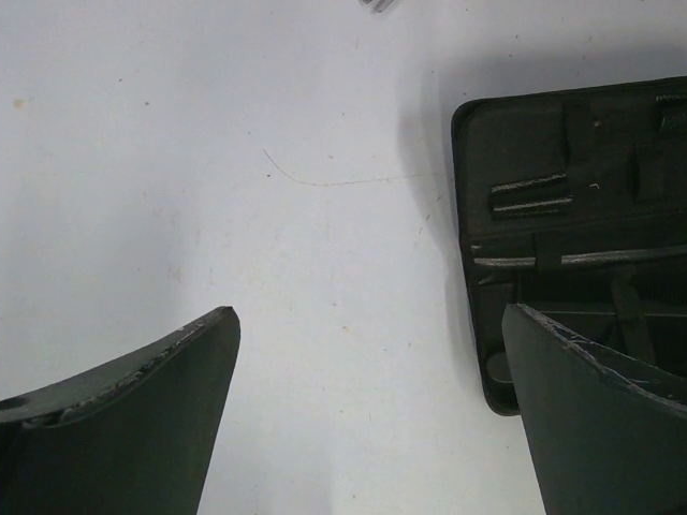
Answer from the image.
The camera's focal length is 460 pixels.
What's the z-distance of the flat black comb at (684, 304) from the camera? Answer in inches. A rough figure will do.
about 12 inches
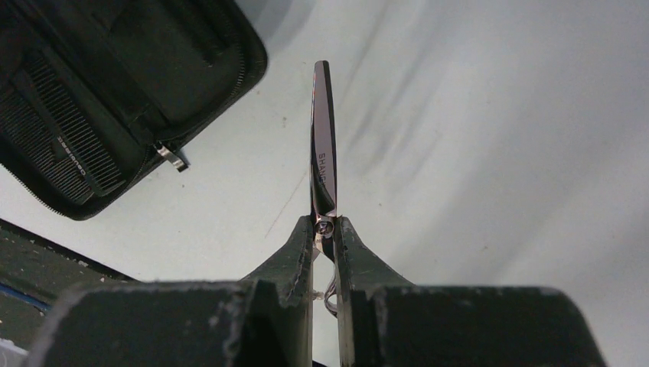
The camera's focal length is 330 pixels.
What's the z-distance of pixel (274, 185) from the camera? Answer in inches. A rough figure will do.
about 10 inches
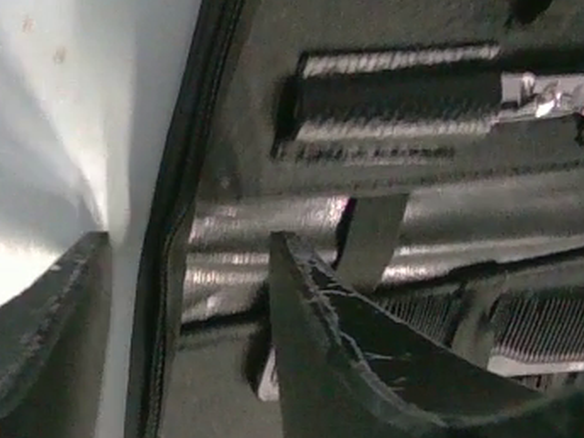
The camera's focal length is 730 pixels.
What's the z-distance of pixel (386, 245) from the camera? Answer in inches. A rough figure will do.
about 7 inches
